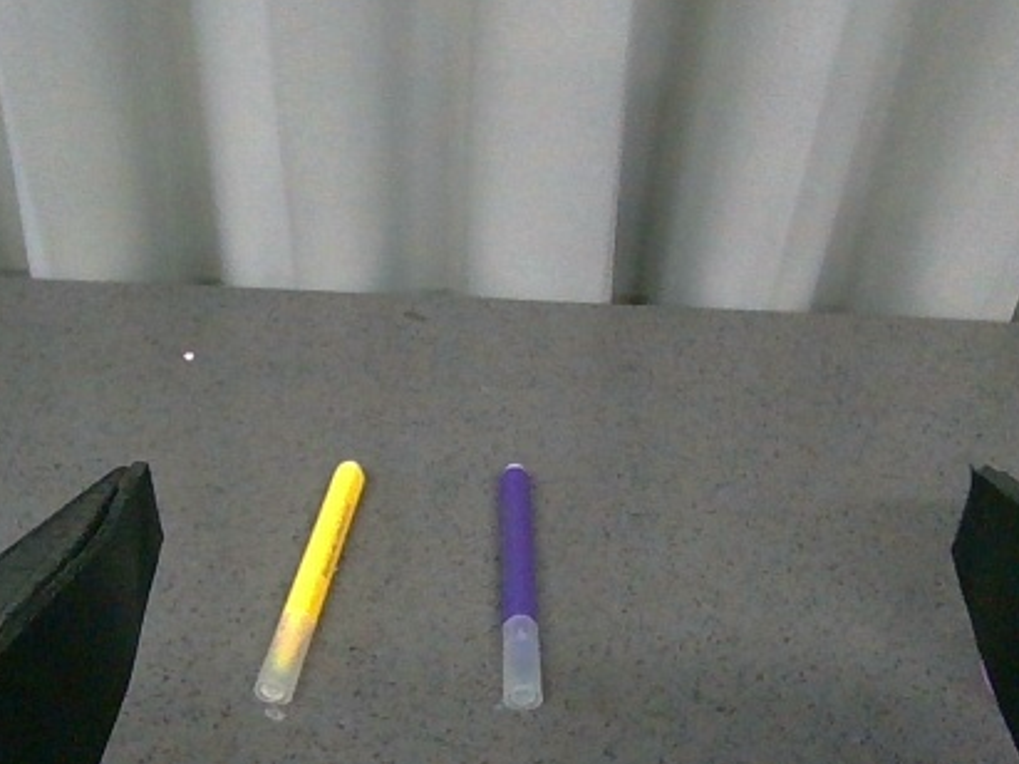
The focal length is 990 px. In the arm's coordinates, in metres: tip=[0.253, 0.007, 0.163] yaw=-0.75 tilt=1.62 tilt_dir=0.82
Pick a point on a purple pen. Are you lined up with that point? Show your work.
Purple pen: at (514, 579)
Spot straight below the gripper: below the image
Gap right in the image ~ 0.025 m
Gap up in the image ~ 0.255 m
Image right, in the arm's axes = (cos(yaw), sin(yaw)) = (cos(-0.75), sin(-0.75)) = (0.732, -0.682)
Image up, in the arm's axes = (-sin(yaw), cos(yaw)) = (0.682, 0.732)
Move = gap right * image right + gap up * image up = 0.025 * (0.732, -0.682) + 0.255 * (0.682, 0.732) = (0.192, 0.170) m
Target = tip + move = (0.253, 0.007) + (0.192, 0.170) = (0.445, 0.177) m
Length of the move = sqrt(0.192**2 + 0.170**2) = 0.256 m
Lined up (within 0.02 m)? 0.256 >= 0.02, so no
